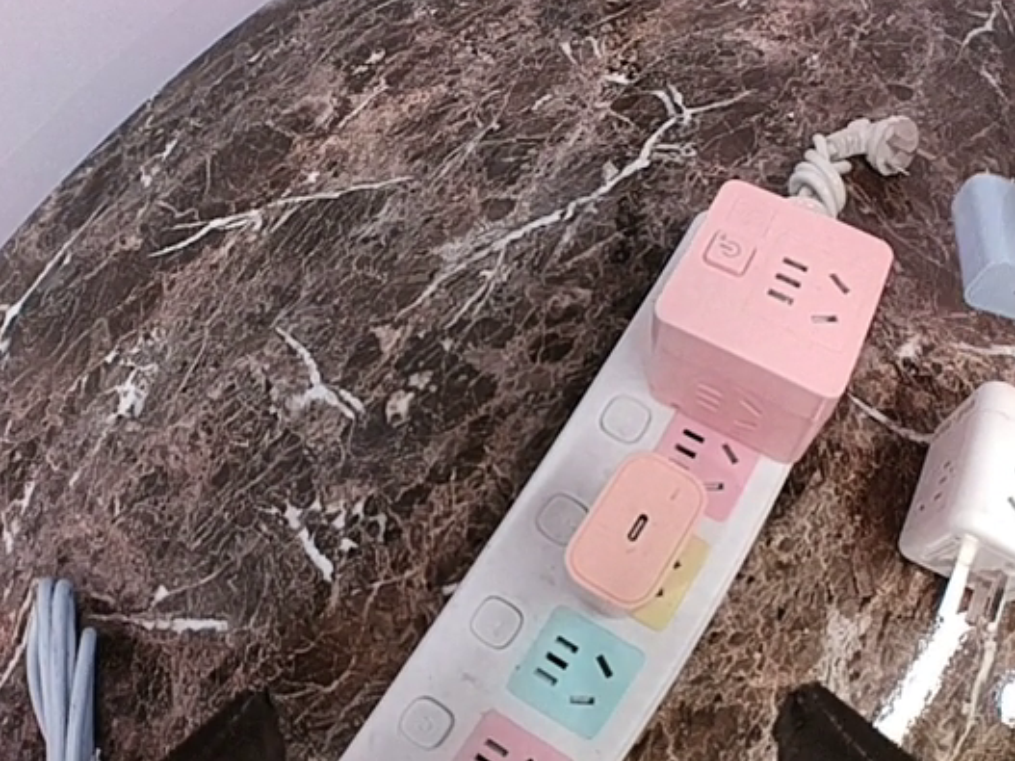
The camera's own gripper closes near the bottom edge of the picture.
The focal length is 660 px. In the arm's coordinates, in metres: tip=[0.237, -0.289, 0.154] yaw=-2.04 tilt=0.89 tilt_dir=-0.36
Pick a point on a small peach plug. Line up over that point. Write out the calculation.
Small peach plug: at (632, 530)
Spot straight below the gripper: (584, 708)
Gap right in the picture: about 0.017 m
Gap up in the picture: about 0.048 m
Picture right, in the arm's axes = (cos(yaw), sin(yaw)) = (cos(-2.04), sin(-2.04)) = (-0.452, -0.892)
Picture up, in the arm's axes = (-sin(yaw), cos(yaw)) = (0.892, -0.452)
Move = gap right * picture right + gap up * picture up = 0.017 * (-0.452, -0.892) + 0.048 * (0.892, -0.452) = (0.035, -0.037) m
Goal = tip + move = (0.237, -0.289) + (0.035, -0.037) = (0.272, -0.326) m
Distance to move = sqrt(0.035^2 + (-0.037)^2) = 0.051 m
Lined up to begin with (within 0.02 m)? 0.051 >= 0.02, so no
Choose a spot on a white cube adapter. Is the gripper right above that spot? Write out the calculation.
White cube adapter: at (1002, 496)
Spot straight below the gripper: (584, 708)
Gap right in the picture: about 0.140 m
Gap up in the picture: about 0.050 m
Picture right, in the arm's axes = (cos(yaw), sin(yaw)) = (cos(-2.04), sin(-2.04)) = (-0.452, -0.892)
Picture up, in the arm's axes = (-sin(yaw), cos(yaw)) = (0.892, -0.452)
Move = gap right * picture right + gap up * picture up = 0.140 * (-0.452, -0.892) + 0.050 * (0.892, -0.452) = (-0.019, -0.147) m
Goal = tip + move = (0.237, -0.289) + (-0.019, -0.147) = (0.218, -0.436) m
Distance to move = sqrt((-0.019)^2 + (-0.147)^2) = 0.148 m
Lined up (within 0.02 m)? 0.148 >= 0.02, so no
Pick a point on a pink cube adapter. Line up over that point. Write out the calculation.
Pink cube adapter: at (771, 313)
Spot straight below the gripper: (584, 708)
Gap right in the picture: about 0.061 m
Gap up in the picture: about 0.101 m
Picture right, in the arm's axes = (cos(yaw), sin(yaw)) = (cos(-2.04), sin(-2.04)) = (-0.452, -0.892)
Picture up, in the arm's axes = (-sin(yaw), cos(yaw)) = (0.892, -0.452)
Move = gap right * picture right + gap up * picture up = 0.061 * (-0.452, -0.892) + 0.101 * (0.892, -0.452) = (0.063, -0.100) m
Goal = tip + move = (0.237, -0.289) + (0.063, -0.100) = (0.300, -0.389) m
Distance to move = sqrt(0.063^2 + (-0.100)^2) = 0.118 m
Lined up to begin with (within 0.02 m)? 0.118 >= 0.02, so no
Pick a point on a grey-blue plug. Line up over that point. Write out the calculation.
Grey-blue plug: at (1008, 245)
Spot straight below the gripper: (584, 708)
Gap right in the picture: about 0.153 m
Gap up in the picture: about 0.125 m
Picture right, in the arm's axes = (cos(yaw), sin(yaw)) = (cos(-2.04), sin(-2.04)) = (-0.452, -0.892)
Picture up, in the arm's axes = (-sin(yaw), cos(yaw)) = (0.892, -0.452)
Move = gap right * picture right + gap up * picture up = 0.153 * (-0.452, -0.892) + 0.125 * (0.892, -0.452) = (0.042, -0.193) m
Goal = tip + move = (0.237, -0.289) + (0.042, -0.193) = (0.279, -0.482) m
Distance to move = sqrt(0.042^2 + (-0.193)^2) = 0.198 m
Lined up to begin with (within 0.02 m)? 0.198 >= 0.02, so no
